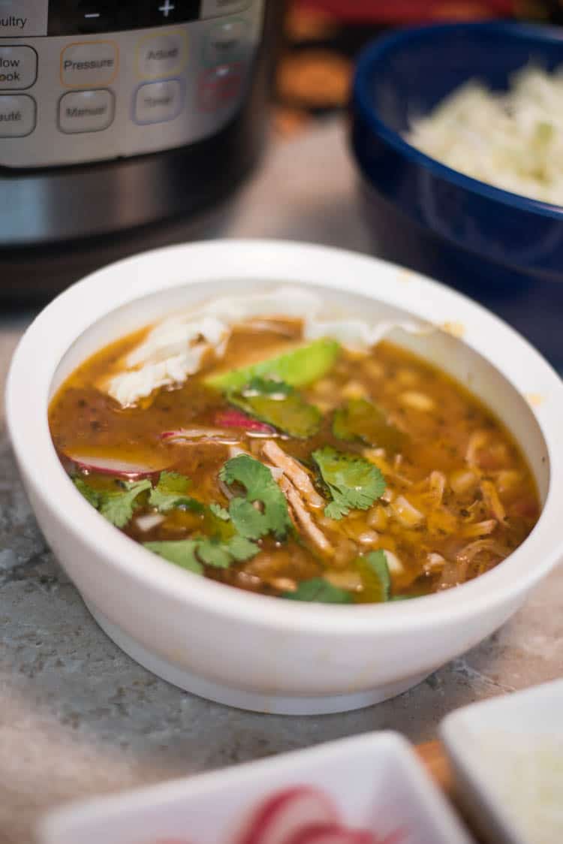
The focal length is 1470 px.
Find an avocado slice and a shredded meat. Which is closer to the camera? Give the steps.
Avocado slice: at (284, 366), depth ~ 44.8 cm
Shredded meat: at (304, 516), depth ~ 38.8 cm
Depths: 38.8 < 44.8
Answer: shredded meat
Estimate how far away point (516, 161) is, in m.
0.529
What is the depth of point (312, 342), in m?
0.458
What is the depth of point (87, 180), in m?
0.448
